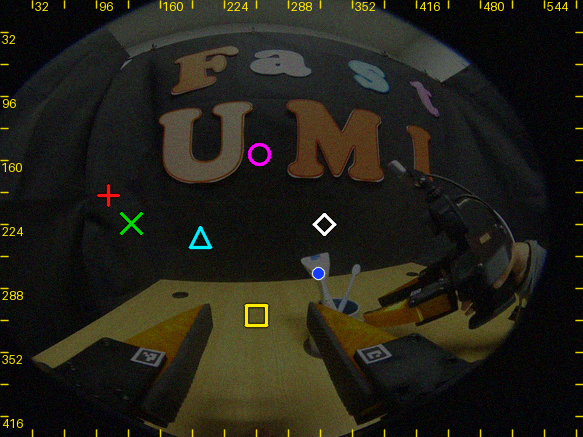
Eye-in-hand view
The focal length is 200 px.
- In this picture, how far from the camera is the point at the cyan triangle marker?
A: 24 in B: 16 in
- A
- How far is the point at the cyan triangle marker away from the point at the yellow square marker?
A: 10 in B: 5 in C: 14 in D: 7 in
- C
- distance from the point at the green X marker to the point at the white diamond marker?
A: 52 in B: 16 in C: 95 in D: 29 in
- D
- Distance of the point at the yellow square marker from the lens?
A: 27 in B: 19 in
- B
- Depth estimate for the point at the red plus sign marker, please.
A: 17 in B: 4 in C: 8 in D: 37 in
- A
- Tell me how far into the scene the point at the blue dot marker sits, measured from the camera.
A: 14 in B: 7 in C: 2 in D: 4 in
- A
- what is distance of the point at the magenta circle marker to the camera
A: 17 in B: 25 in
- B
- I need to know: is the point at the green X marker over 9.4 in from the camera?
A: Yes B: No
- A
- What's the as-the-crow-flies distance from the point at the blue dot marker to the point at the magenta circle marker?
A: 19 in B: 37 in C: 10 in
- A
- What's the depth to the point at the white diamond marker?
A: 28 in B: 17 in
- A
